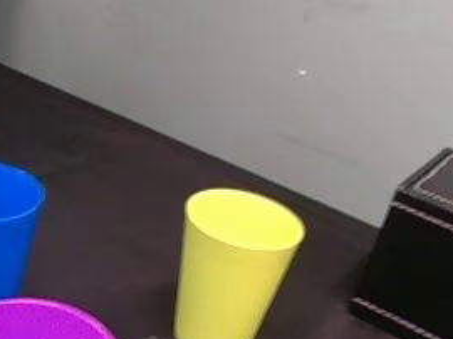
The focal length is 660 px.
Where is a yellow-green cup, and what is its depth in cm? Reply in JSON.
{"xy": [220, 254], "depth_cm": 33.1}
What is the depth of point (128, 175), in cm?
56.2
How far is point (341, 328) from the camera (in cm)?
42.4
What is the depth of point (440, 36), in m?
0.737
